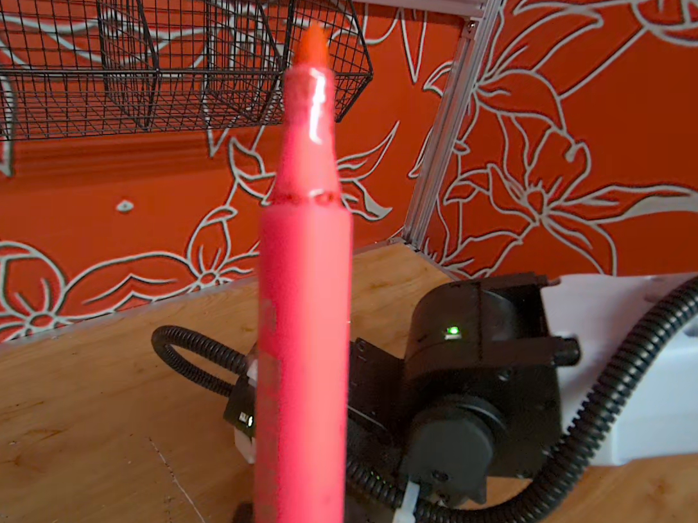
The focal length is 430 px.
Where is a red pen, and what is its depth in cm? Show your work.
Location: (304, 307)
Opposite edges: (257, 350), (349, 352)
Size in the image = √((349 − 257)² + (352 − 350)²) = 92 px
Physical size ≈ 1.4 cm
Depth = focal length × physical size ÷ size in the image = 430 × 1.4 ÷ 92 = 6.5 cm
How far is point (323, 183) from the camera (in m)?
0.062
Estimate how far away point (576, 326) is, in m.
0.171
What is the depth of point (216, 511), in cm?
39.5
